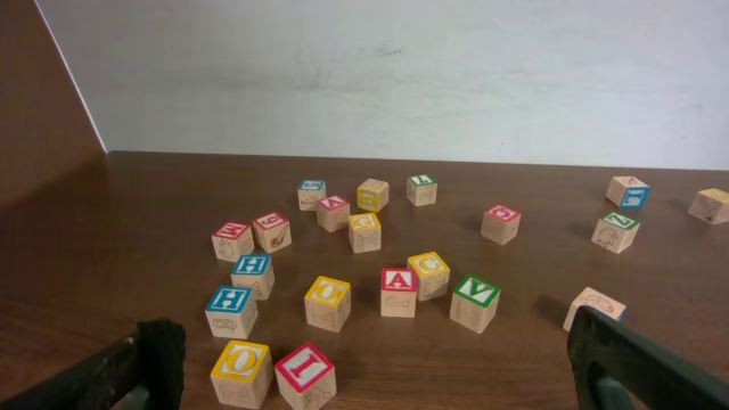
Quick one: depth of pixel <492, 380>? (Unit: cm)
27 centimetres
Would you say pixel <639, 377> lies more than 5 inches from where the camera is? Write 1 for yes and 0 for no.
0
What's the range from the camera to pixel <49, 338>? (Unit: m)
0.31 metres
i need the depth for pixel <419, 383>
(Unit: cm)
27 centimetres
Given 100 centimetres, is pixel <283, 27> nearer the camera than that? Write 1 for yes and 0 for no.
1
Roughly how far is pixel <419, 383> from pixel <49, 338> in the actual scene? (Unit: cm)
31 centimetres
